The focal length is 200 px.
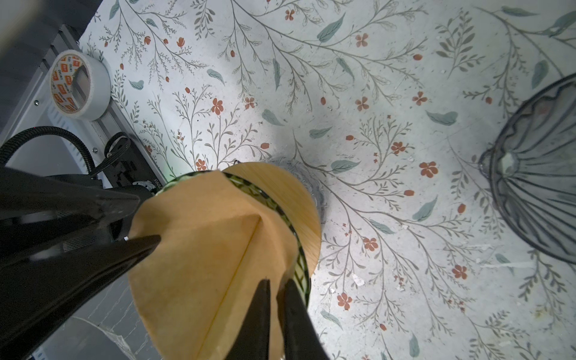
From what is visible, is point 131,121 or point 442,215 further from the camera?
point 131,121

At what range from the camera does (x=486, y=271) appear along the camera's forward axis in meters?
0.20

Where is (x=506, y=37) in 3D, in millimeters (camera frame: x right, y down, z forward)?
(210, -119, 185)

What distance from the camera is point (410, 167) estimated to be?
0.702ft

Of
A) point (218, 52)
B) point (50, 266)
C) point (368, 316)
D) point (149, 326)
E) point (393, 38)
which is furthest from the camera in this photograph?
point (218, 52)

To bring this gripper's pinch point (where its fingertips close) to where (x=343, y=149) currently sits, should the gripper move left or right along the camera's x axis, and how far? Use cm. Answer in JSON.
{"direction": "right", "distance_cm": 7.6}

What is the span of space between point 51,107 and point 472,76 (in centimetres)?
60.5

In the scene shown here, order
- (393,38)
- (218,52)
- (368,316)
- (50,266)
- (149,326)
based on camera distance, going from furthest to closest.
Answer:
(218,52) > (368,316) > (393,38) > (149,326) > (50,266)

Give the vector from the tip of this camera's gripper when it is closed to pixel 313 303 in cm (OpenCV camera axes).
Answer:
(4.6, 10.0, 15.9)

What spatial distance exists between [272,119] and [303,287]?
0.20m

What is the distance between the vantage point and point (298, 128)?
242mm

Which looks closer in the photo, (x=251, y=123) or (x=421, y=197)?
(x=421, y=197)

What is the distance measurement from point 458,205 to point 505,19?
16.4 centimetres

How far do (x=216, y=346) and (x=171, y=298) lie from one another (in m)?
0.03

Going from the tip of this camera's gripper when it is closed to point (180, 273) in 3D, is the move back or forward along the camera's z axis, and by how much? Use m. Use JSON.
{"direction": "forward", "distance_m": 0.027}

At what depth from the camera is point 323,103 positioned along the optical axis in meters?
0.23

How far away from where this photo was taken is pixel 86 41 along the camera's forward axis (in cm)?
31.9

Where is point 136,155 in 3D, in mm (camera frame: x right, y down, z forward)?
(-211, -27, 301)

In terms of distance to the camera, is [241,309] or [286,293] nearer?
[286,293]

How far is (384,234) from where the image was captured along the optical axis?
22.6cm

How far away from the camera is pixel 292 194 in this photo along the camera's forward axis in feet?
0.47

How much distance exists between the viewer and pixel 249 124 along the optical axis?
0.847 feet

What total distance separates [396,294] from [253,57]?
1.018ft

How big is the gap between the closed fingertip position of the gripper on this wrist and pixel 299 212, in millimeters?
55

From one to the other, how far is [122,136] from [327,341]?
0.40 meters

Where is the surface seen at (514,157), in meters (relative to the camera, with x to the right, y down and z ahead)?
(0.223, -0.015, 0.190)

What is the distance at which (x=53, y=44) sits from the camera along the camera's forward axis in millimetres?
344
